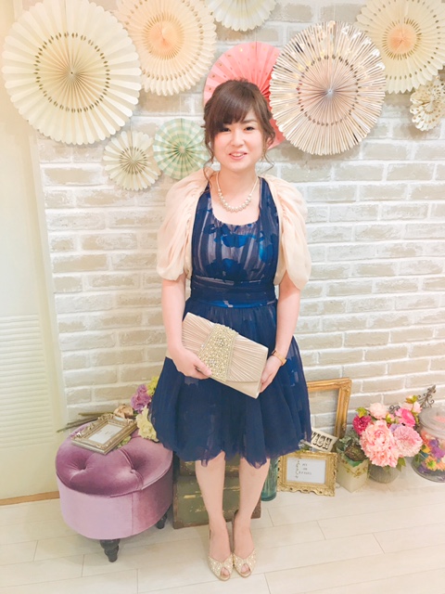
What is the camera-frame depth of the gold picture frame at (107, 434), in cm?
181.2
